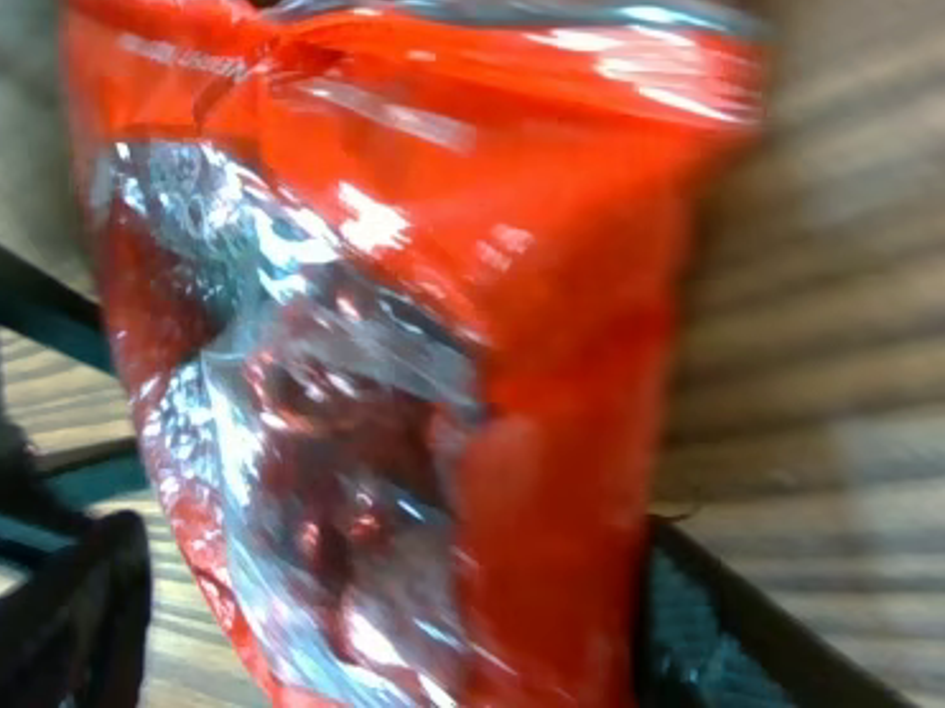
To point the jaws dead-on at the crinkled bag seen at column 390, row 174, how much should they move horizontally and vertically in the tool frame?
0.1cm to the right; 4.1cm up

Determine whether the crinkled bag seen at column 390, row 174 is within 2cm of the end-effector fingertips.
No

